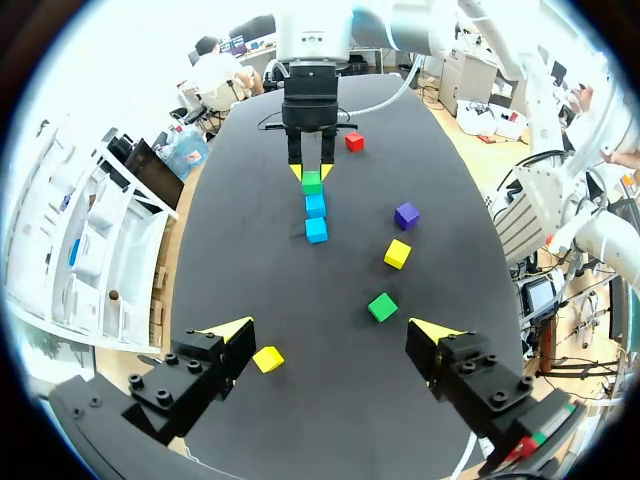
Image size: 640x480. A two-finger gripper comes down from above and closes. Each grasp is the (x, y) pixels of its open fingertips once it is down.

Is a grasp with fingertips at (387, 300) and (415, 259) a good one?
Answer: No

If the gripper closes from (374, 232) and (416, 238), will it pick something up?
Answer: No

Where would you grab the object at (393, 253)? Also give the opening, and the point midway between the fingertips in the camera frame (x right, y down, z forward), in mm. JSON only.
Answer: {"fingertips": [[382, 249], [410, 264]], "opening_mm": 51, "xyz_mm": [106, 20, 324]}

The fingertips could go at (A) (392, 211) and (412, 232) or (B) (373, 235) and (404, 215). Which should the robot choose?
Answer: A

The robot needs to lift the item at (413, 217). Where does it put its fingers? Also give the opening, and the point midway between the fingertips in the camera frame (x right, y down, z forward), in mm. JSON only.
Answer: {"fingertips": [[393, 204], [417, 234]], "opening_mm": 70, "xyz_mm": [131, -44, 347]}

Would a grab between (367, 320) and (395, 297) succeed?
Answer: Yes

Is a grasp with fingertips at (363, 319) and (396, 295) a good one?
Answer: Yes

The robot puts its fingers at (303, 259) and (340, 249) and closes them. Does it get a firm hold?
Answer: No

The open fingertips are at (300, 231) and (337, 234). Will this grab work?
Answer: Yes

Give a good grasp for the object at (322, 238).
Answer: [[303, 235], [333, 230]]

